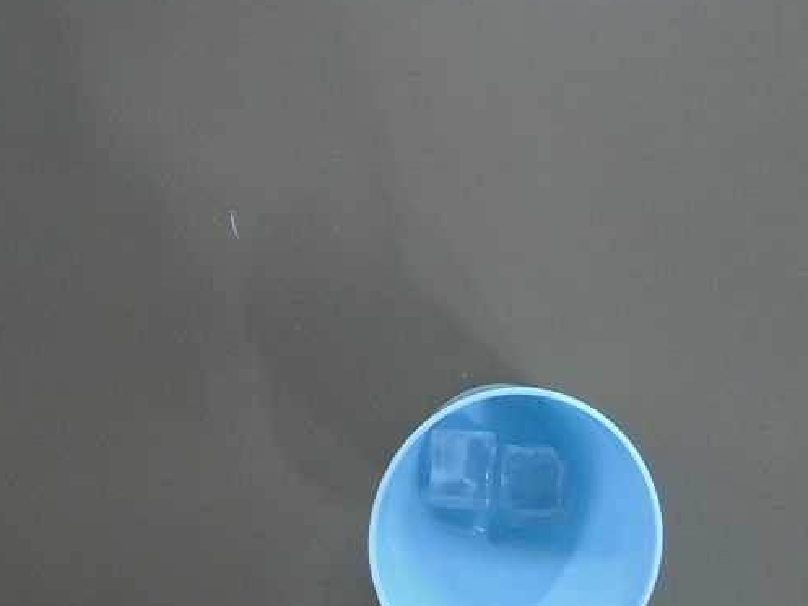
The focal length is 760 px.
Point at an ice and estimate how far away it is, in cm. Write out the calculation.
Location: (460, 454)
Edge pixels: (460, 509), (463, 429)
Size in the image = √((463 − 460)² + (509 − 429)²) = 80 px
Actual size ≈ 2.7 cm
Distance = focal length × actual size / size in the image = 760 × 2.7 / 80 = 25.6 cm
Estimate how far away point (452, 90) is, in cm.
29.5
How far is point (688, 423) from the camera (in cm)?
29.1
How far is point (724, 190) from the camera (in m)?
0.299
